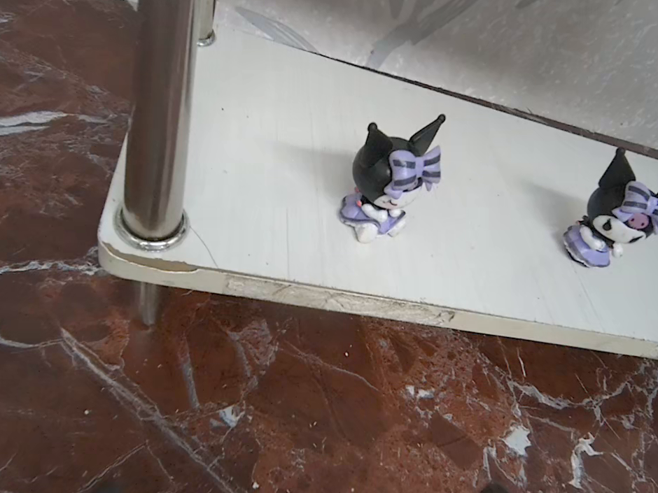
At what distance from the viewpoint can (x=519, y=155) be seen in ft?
1.19

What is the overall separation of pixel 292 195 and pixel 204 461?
0.419 feet

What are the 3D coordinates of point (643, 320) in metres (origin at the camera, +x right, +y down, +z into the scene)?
(0.187, 0.041, 0.291)

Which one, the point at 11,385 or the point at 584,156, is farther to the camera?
the point at 584,156

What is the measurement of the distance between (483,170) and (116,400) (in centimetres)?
26.3

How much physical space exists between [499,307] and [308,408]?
11.2cm

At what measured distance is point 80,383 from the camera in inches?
8.50

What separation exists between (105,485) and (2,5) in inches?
13.92

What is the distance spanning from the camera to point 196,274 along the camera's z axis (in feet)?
0.67

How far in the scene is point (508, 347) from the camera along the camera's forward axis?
332 mm

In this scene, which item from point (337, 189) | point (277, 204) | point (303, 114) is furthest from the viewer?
point (303, 114)

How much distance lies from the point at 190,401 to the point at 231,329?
4.5cm

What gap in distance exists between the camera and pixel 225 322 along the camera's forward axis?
263mm

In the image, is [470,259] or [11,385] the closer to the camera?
[11,385]

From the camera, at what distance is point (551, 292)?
27.6 centimetres

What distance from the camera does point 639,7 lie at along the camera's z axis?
1.792ft

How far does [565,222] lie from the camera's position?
0.33 metres

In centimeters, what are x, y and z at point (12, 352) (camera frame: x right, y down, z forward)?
(-14.8, 4.6, 21.2)

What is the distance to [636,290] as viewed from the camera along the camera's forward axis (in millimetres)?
309

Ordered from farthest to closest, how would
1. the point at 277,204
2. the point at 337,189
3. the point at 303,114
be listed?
the point at 303,114 > the point at 337,189 > the point at 277,204

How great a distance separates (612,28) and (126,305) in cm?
59.8

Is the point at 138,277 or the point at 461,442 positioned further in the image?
the point at 461,442

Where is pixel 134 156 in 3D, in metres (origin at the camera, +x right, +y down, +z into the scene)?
(-0.071, -0.030, 0.167)
